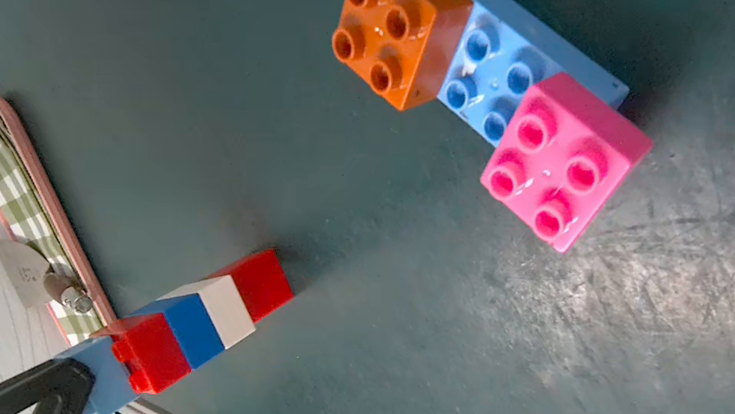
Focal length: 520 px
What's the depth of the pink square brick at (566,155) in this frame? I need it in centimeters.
~13.5 cm
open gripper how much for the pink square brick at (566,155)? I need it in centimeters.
~3.0 cm
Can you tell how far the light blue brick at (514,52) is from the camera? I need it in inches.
~6.0 in
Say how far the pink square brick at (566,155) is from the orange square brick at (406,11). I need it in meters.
~0.058 m
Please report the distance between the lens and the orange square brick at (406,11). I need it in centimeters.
~14.5 cm
